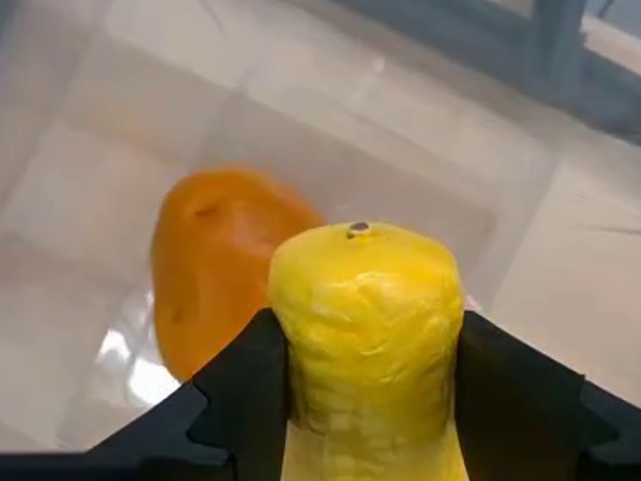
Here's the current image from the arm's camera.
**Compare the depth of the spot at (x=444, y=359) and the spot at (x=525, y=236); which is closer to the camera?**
spot at (x=444, y=359)

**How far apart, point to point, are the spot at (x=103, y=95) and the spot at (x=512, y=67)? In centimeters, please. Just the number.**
16.7

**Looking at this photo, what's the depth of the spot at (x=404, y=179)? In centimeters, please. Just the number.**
23.5

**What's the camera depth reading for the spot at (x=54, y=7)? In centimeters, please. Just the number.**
22.5

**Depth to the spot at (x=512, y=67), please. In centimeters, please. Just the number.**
23.2

